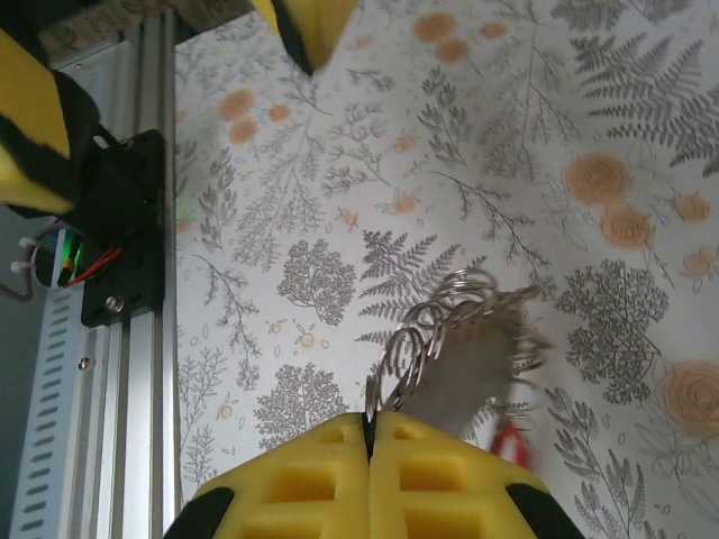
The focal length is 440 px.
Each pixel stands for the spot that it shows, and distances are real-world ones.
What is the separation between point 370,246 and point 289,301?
71 mm

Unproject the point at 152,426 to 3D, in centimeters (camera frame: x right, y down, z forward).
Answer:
(-14.8, 11.1, 30.6)

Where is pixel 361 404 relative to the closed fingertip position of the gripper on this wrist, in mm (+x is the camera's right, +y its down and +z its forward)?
(-2, 48, 178)

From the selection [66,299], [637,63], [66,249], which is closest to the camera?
[637,63]

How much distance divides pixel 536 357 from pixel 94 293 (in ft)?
1.123

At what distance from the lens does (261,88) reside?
16.98 inches

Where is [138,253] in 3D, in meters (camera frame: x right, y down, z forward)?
(-0.189, -0.013, 0.367)

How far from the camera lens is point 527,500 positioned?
2.31 inches

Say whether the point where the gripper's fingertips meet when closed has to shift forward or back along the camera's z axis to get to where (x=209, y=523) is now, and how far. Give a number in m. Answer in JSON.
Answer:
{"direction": "back", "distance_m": 0.038}

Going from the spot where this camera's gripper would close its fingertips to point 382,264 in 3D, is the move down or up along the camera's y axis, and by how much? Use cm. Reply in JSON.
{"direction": "up", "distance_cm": 3.9}

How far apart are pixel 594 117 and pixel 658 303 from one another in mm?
145

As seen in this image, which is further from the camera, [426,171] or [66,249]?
[66,249]

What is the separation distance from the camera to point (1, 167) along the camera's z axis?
70 mm

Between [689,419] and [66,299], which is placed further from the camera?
[66,299]

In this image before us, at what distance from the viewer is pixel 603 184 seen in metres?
0.291

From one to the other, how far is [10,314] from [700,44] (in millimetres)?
604

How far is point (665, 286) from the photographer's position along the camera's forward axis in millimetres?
253

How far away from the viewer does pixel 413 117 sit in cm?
36.1

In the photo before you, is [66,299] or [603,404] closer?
[603,404]

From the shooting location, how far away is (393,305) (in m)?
0.294

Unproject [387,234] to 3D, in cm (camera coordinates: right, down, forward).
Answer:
(1.8, -2.5, 32.0)

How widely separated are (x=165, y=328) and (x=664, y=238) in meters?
0.351

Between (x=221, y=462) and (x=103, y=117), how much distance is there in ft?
1.350

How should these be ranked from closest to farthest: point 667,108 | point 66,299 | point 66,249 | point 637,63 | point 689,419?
point 689,419 → point 667,108 → point 637,63 → point 66,299 → point 66,249

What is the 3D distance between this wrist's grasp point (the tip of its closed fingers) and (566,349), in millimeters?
199

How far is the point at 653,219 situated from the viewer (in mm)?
271

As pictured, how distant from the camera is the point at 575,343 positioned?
253 millimetres
